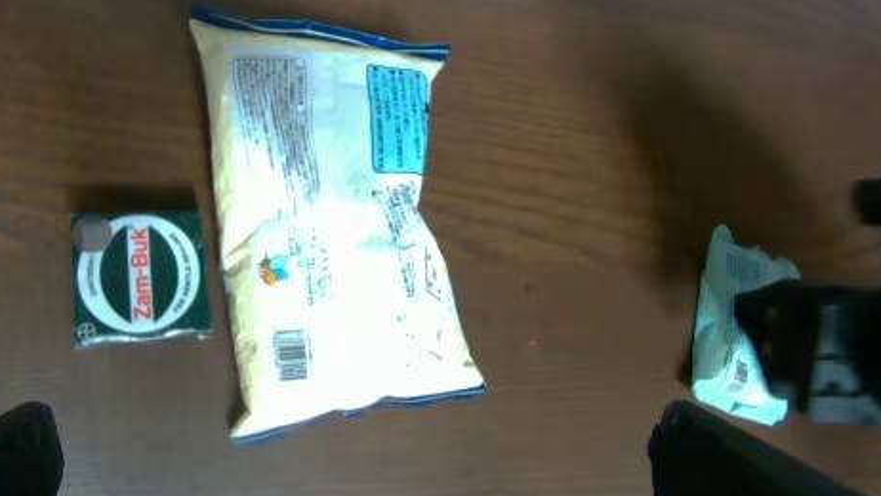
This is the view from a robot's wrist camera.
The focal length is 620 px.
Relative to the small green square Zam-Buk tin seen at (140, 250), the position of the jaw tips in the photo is lower.
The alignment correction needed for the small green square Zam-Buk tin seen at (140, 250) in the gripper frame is 100 mm left and 70 mm down.
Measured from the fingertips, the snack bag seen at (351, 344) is 212 mm away.
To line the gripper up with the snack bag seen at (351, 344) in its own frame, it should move 1 mm right and 117 mm down.
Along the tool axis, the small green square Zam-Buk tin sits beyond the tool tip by 187 mm.
